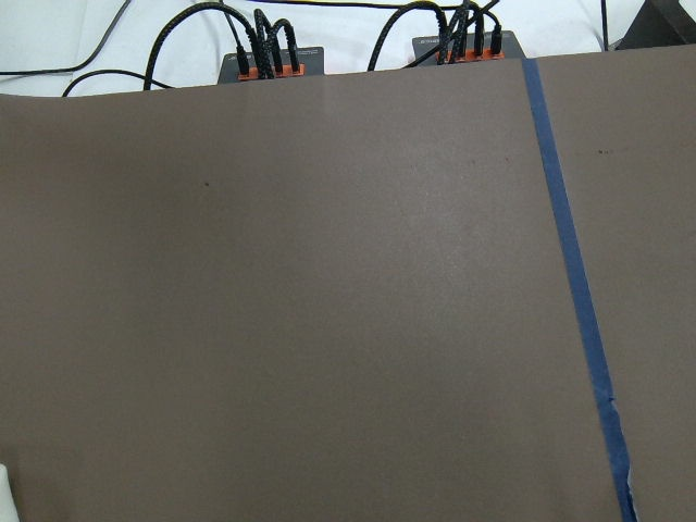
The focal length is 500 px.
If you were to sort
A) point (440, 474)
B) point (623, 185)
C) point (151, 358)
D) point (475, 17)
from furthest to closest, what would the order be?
point (475, 17), point (623, 185), point (151, 358), point (440, 474)

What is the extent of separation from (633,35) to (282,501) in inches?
17.97

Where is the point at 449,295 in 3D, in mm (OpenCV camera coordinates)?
(57, 20, 285)

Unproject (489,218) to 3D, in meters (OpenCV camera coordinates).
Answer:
(0.084, -0.025, 0.302)

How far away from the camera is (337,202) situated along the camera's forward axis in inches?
12.20

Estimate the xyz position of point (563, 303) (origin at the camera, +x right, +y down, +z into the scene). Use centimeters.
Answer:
(11.9, 2.5, 28.0)

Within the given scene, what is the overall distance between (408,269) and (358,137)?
0.316ft

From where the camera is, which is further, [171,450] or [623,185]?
[623,185]

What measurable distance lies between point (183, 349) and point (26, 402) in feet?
0.289

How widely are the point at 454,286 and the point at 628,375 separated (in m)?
0.101

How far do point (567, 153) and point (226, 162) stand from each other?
21.6 cm

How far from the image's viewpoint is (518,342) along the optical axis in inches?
10.75

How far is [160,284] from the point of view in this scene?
0.964 feet

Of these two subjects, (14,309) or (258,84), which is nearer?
(14,309)

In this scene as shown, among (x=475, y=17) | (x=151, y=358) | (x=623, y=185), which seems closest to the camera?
(x=151, y=358)

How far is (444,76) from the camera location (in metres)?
0.342

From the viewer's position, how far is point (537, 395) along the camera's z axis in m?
0.263

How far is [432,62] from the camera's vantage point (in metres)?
0.424

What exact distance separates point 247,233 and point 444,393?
5.77 inches

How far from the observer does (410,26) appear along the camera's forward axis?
49.4cm

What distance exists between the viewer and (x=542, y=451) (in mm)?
252

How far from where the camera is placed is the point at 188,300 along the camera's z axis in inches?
11.39

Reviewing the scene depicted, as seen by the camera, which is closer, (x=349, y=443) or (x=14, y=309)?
(x=349, y=443)
